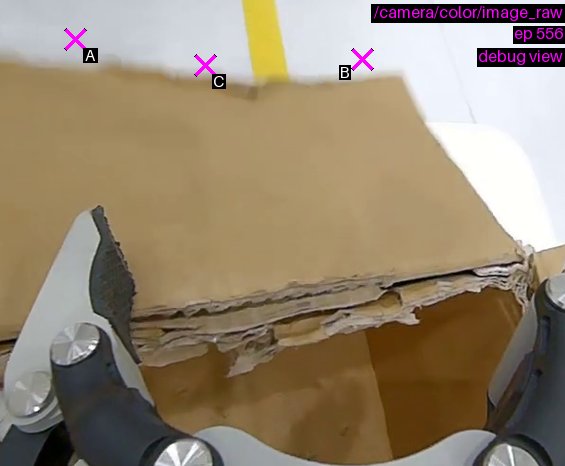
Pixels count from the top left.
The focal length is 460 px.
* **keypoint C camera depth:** 1.146 meters.
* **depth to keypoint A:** 1.091 meters.
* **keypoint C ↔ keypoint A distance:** 0.282 meters.
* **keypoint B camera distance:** 1.252 meters.
